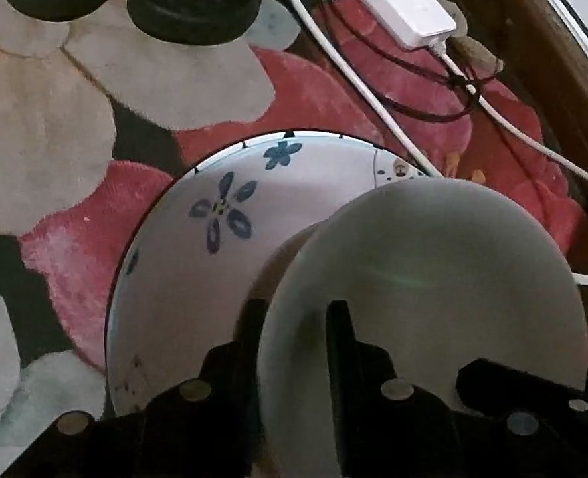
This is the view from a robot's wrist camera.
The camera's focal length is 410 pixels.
Query: whats closer to the camera the point at (236, 127) or the point at (360, 165)
Reply in plain English.
Result: The closer one is the point at (360, 165).
Query: Need to know the nearer one: the point at (349, 60) or the point at (113, 385). Reply in plain English.
Result: I'd say the point at (113, 385).
Query: Find the real distance, not the image one, between the point at (113, 385) and the point at (349, 60). Report lengths in m. Reply in plain English.
Result: Just about 0.288 metres.
Query: I need to know: is the point at (50, 5) nearer the camera than the point at (435, 217) is? Write 1 for yes and 0 for no.
Result: 0
